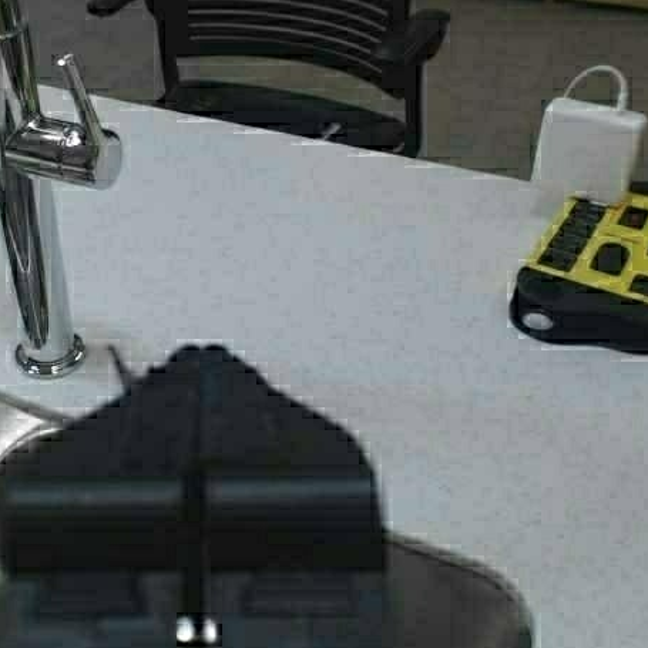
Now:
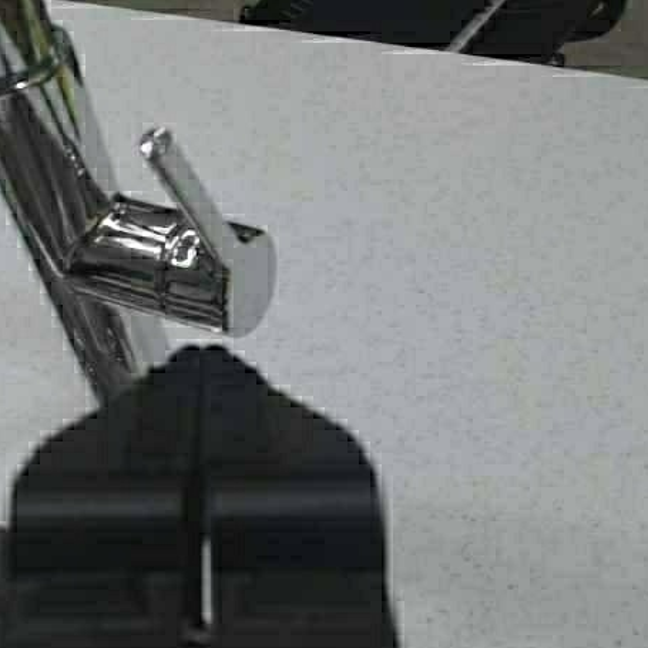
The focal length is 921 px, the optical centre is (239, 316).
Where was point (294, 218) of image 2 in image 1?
[148, 212]
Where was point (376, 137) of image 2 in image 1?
[211, 170]
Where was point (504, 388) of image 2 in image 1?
[272, 307]
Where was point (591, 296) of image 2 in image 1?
[336, 263]
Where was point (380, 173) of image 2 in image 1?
[211, 190]
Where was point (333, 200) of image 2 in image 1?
[177, 203]
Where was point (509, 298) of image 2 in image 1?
[283, 261]
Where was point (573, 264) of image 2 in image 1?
[328, 246]
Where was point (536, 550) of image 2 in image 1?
[277, 386]
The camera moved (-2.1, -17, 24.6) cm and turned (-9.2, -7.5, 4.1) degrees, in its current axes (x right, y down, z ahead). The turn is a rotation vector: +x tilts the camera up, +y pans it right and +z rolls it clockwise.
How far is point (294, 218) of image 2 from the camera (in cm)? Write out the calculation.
Same point in image 1: (148, 212)
Lens distortion: small
With the camera's turn undone = (148, 212) rotated by (9.2, 7.5, -4.1) degrees = (255, 62)
Parallax in y = 62 - 218 = -156 px
Pixels from centre = 62 - 316 = -254 px
Depth = (focal length * move down - pixels from centre * move ahead) / parallax = (921 * (-17) - (-254) * 24.6) / (-156) = (-15657 - (-6248.4)) / (-156) = -9408.6 / (-156) = 60.3 cm
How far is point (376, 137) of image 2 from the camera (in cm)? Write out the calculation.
Same point in image 1: (211, 170)
Lens distortion: small
With the camera's turn undone = (211, 170) rotated by (9.2, 7.5, -4.1) degrees = (317, 10)
Parallax in y = 10 - 137 = -127 px
Pixels from centre = 10 - 316 = -306 px
Depth = (focal length * move down - pixels from centre * move ahead) / parallax = (921 * (-17) - (-306) * 24.6) / (-127) = (-15657 - (-7527.6)) / (-127) = -8129.4 / (-127) = 64.0 cm
